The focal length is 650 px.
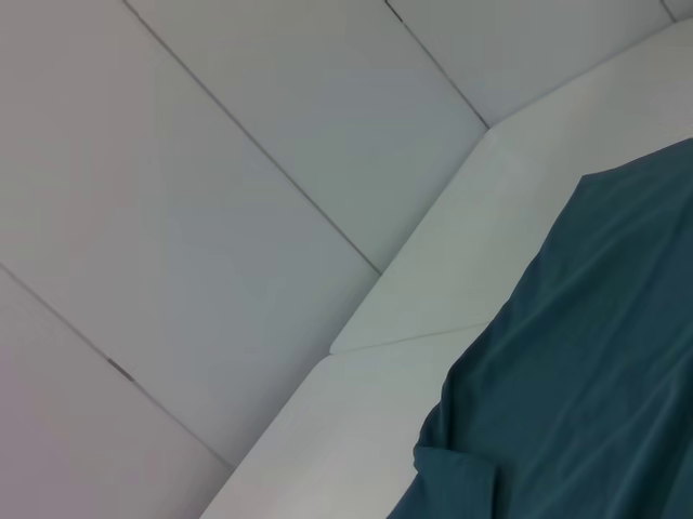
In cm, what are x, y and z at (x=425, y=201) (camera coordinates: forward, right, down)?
(119.4, 13.2, -11.1)

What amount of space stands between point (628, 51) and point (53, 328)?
0.940 metres

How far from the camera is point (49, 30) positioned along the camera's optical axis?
904mm

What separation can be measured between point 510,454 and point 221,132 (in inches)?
27.63

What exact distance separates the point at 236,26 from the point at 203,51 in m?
0.074

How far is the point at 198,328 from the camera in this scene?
38.06 inches

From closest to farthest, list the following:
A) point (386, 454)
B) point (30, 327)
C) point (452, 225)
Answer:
point (386, 454) → point (30, 327) → point (452, 225)

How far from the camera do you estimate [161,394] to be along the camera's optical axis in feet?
3.050

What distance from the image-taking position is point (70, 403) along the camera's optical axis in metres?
0.868

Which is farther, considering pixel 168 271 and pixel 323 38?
pixel 323 38

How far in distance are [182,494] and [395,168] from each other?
63.5 centimetres

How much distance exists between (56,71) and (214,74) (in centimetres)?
22.4

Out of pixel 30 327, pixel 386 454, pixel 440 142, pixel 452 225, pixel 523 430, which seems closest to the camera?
pixel 523 430

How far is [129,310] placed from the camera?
923 millimetres

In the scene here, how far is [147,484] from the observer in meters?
0.901

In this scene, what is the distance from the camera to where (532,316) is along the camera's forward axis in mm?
608

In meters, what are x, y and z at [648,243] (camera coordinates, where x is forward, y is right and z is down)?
(0.570, 0.255, -0.016)

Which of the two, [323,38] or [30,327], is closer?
[30,327]

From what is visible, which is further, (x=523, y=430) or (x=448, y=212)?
(x=448, y=212)

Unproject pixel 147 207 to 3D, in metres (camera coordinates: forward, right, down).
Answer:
(0.951, -0.295, -0.080)

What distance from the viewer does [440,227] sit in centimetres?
105.6

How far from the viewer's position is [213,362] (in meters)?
0.971

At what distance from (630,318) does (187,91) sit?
0.733 metres
